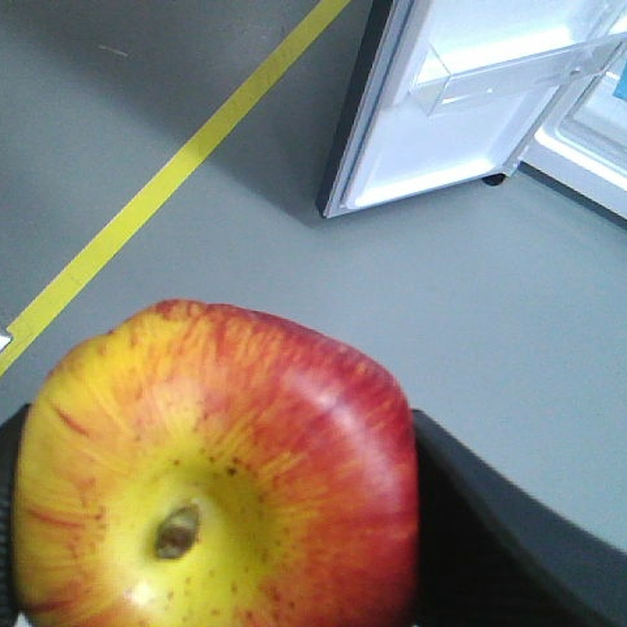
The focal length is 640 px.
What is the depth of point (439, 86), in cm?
83.8
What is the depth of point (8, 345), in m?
1.144
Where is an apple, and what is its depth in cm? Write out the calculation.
Position in the image: (217, 466)
Endpoints: (17, 463), (414, 463)
Span in pixels = 414 - 17 = 397 px
True span ≈ 6.1 cm
Depth = focal length · true span / span in pixels = 640 · 6.1 / 397 = 9.8 cm
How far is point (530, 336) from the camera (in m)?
1.169
